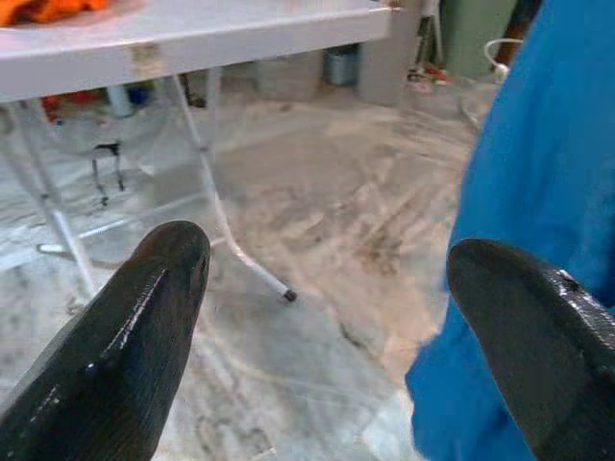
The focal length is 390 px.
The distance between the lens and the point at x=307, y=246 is 121 cm.
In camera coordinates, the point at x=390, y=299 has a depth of 107 cm.
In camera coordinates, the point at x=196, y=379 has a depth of 89 cm.
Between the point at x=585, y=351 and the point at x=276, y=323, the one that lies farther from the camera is the point at x=276, y=323.
